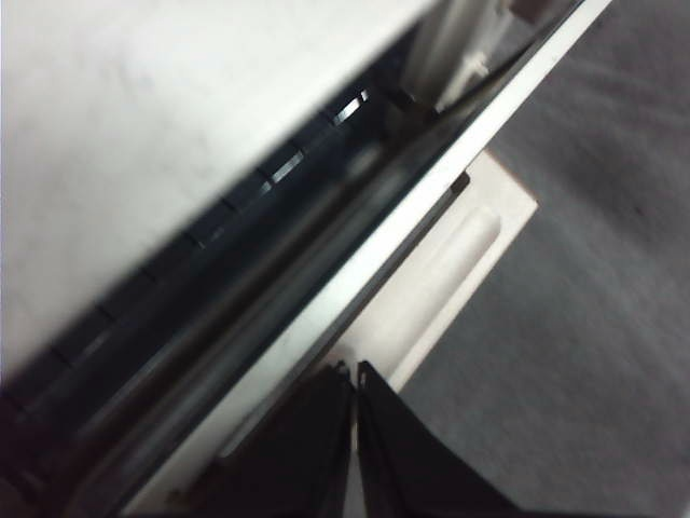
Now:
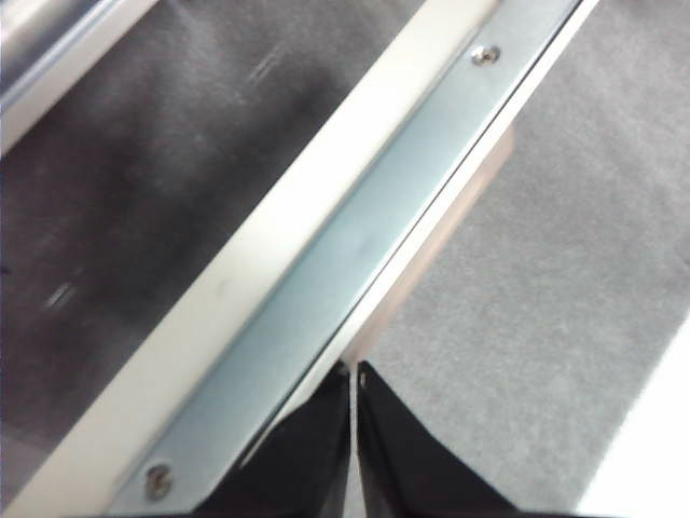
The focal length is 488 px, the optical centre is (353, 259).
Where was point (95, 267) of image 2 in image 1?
hidden
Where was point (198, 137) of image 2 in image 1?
hidden
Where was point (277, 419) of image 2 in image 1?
moved
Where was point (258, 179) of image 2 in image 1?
hidden
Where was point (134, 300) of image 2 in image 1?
hidden
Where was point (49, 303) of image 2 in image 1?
hidden
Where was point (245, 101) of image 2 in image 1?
hidden
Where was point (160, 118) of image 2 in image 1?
hidden
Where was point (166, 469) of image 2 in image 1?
out of view
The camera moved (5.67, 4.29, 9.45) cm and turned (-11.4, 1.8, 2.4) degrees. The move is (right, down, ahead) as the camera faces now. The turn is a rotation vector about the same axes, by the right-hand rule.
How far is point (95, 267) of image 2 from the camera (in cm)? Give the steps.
Match in image 1: hidden, so can't triangulate
Depth by eye ≈ 21.0 cm
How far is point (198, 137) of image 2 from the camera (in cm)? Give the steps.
Match in image 1: hidden, so can't triangulate
Depth by eye ≈ 22.4 cm
